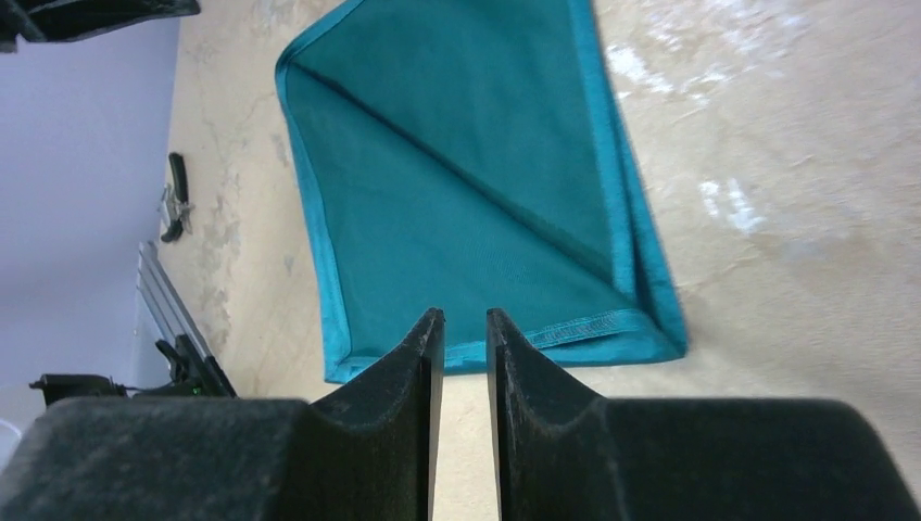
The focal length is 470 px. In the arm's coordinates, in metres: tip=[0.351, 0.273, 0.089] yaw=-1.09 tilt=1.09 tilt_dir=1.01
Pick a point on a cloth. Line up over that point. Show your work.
Cloth: at (478, 212)
Spot straight below the gripper: (584, 300)
Error right in the picture ≈ -0.060 m
Error up in the picture ≈ 0.041 m
Picture right, in the arm's axes = (cos(yaw), sin(yaw)) = (cos(-1.09), sin(-1.09)) = (0.462, -0.887)
Picture up, in the arm's axes = (-sin(yaw), cos(yaw)) = (0.887, 0.462)
Move = error right × picture right + error up × picture up = -0.060 × (0.462, -0.887) + 0.041 × (0.887, 0.462) = (0.009, 0.072) m
Goal = tip + move = (0.351, 0.273) + (0.009, 0.072) = (0.360, 0.345) m
Distance to move = √(0.009² + 0.072²) = 0.073 m
Lined up already (within 0.02 m)? 0.073 ≥ 0.02, so no
